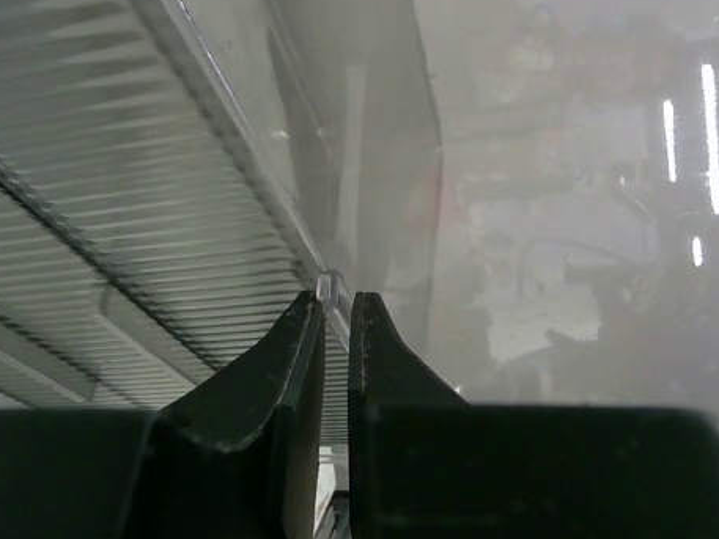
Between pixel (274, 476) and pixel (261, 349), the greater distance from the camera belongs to pixel (261, 349).
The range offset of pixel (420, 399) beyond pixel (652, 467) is 2 inches.
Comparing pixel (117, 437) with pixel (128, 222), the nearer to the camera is pixel (117, 437).
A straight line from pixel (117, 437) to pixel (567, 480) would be 1 inch long.
